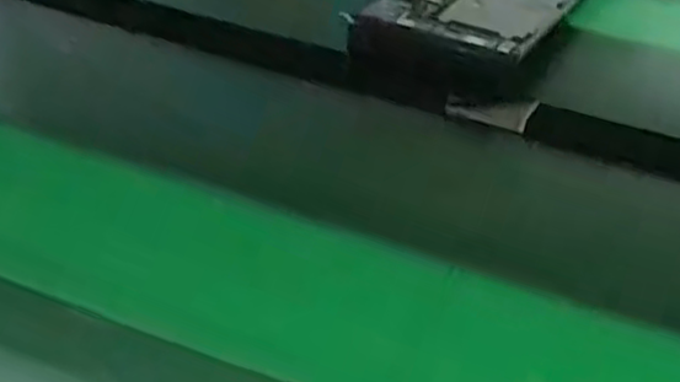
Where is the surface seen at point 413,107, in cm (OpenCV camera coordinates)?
(6.5, -7.3, 74.0)

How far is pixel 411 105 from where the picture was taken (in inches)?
29.11

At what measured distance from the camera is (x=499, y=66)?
697 millimetres

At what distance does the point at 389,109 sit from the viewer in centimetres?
75.8

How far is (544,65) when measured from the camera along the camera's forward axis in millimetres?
805

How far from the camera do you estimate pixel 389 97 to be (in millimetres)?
752

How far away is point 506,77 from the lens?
69.1cm

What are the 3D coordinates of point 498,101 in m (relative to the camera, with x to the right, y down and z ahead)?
(0.131, -0.074, 0.689)

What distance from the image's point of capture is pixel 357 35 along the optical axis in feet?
2.492

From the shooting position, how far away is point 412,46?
72.4 centimetres

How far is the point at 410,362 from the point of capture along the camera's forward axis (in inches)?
29.95

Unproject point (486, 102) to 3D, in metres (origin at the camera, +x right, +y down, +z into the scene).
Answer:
(0.120, -0.073, 0.688)
